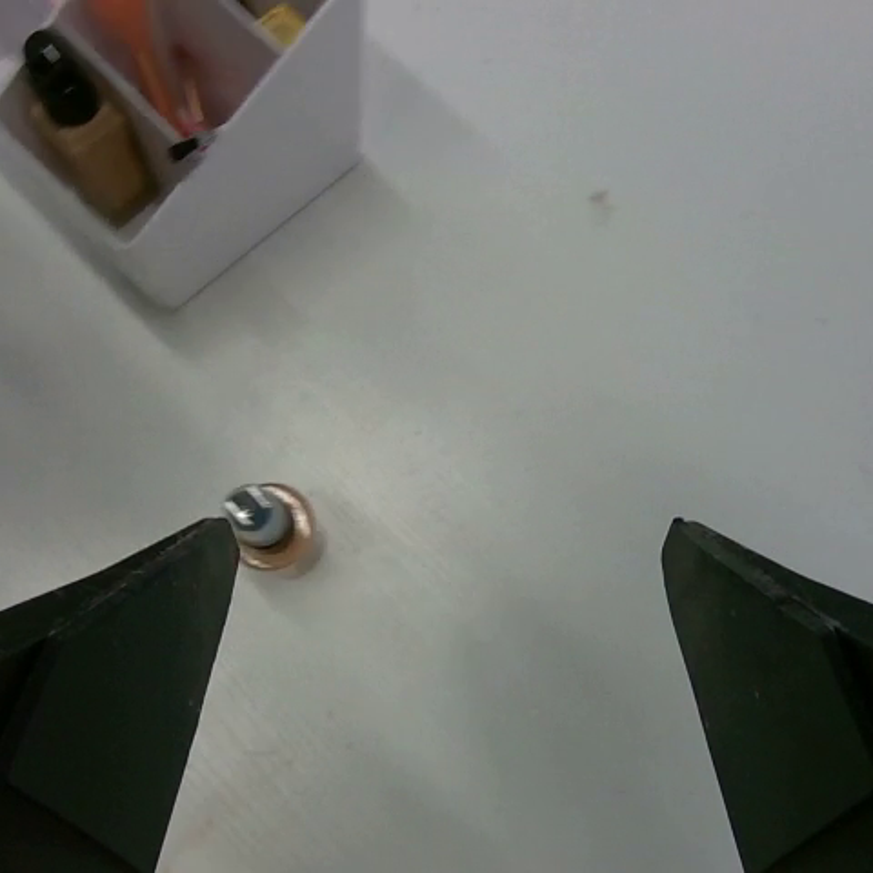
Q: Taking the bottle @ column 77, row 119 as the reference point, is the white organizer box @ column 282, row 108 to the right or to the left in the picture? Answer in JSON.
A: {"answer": "right"}
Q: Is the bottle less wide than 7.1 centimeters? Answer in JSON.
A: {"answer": true}
